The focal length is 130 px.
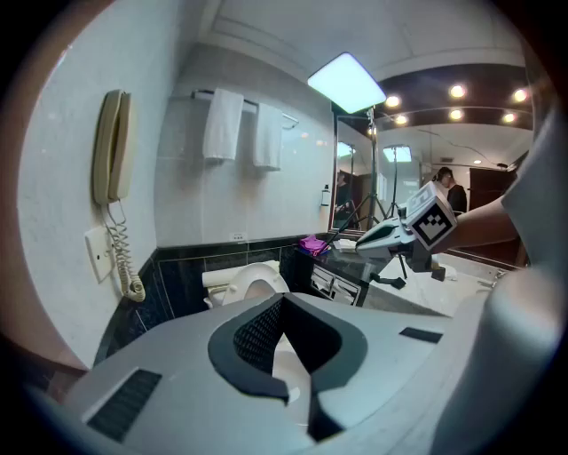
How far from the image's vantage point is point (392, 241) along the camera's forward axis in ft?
0.66

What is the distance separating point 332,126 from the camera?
952mm

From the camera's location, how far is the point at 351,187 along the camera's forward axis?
1.23 metres

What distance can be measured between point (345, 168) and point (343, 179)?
124 mm

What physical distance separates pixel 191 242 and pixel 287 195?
605 mm

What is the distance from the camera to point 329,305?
0.271 feet

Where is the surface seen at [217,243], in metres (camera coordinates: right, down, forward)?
(-0.323, 0.094, 0.646)

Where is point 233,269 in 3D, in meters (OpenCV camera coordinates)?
(-0.252, 0.236, 0.674)

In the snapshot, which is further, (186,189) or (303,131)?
(303,131)

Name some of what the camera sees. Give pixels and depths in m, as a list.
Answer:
- raised seat (253, 287): 0.576 m

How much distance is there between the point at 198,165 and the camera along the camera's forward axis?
531 millimetres

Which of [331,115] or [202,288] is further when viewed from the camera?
[331,115]

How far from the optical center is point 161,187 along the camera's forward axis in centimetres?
46.0

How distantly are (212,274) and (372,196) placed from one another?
100.5cm

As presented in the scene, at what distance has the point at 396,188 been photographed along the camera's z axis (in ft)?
3.61

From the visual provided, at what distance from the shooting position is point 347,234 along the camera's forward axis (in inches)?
41.92

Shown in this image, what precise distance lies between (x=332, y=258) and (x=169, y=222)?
2.978 ft

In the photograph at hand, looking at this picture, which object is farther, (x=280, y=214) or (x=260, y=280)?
(x=280, y=214)
